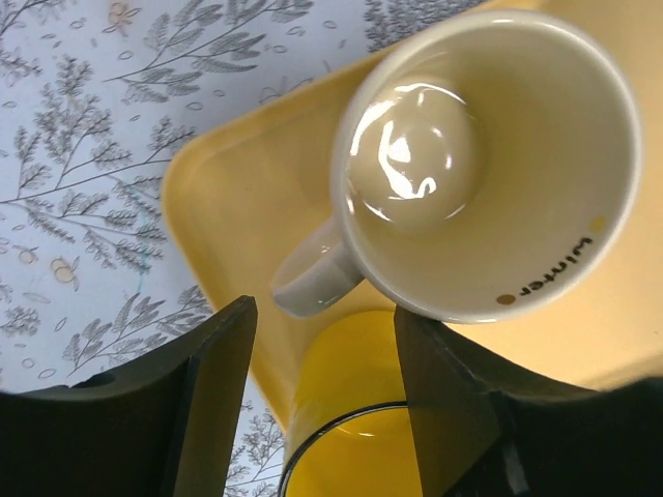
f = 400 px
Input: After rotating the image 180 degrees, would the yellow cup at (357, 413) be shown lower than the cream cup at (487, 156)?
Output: no
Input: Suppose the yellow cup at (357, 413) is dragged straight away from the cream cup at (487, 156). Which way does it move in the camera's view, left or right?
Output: left
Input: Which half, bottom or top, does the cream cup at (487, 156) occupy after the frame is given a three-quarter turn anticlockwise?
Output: bottom
